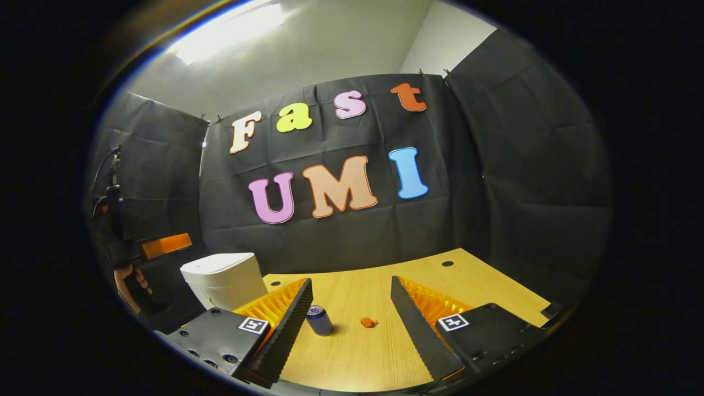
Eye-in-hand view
[INFO] lens-to-pixel column 226, row 270 distance (centimetres): 37
[INFO] dist pixel column 240, row 247 to pixel column 226, row 270 (centimetres): 73
[INFO] pixel column 375, row 231 distance from viewpoint (centimetres): 93
[INFO] distance pixel column 375, row 231 to pixel column 378, row 97 (centimetres): 95
[INFO] viewer distance to pixel column 300, row 109 (centimetres): 95
